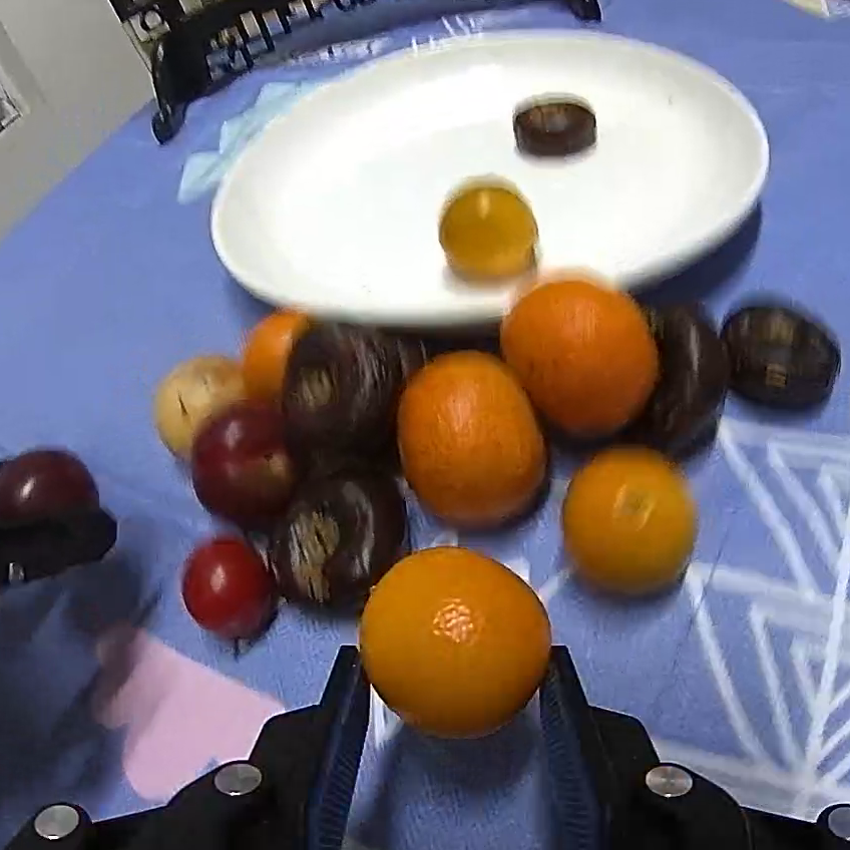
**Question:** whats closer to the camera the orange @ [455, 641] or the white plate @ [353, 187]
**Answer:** orange

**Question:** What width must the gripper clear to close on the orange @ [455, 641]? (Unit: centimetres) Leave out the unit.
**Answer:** 3

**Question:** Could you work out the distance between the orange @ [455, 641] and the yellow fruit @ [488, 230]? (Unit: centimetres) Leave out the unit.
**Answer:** 15

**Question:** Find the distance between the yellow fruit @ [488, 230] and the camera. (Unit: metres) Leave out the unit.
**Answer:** 0.20

